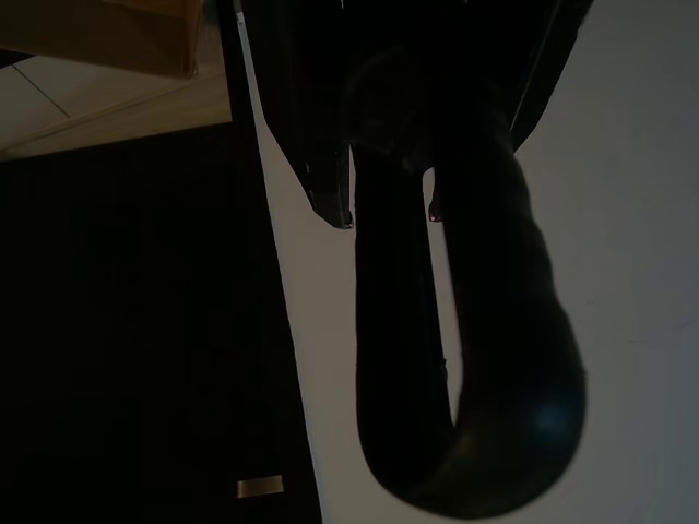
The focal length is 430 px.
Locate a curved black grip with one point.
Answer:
(481, 360)

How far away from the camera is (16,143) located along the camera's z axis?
0.844 m

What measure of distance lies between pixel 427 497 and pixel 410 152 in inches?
1.92

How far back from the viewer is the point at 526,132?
7.4 centimetres

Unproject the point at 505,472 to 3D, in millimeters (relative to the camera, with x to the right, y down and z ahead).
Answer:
(16, 22, 47)

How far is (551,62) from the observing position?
6.5 centimetres

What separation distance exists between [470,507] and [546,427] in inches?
0.75

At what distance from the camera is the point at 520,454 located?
4.5cm

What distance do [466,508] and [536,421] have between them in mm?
20

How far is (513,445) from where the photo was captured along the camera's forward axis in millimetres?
44

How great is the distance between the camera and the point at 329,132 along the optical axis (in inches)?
2.69

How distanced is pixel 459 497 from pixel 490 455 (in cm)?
1.1

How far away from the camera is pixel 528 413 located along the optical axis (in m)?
0.043

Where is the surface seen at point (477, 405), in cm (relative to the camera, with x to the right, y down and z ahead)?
(1.3, 1.4, 4.5)

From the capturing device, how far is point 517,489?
1.91 inches
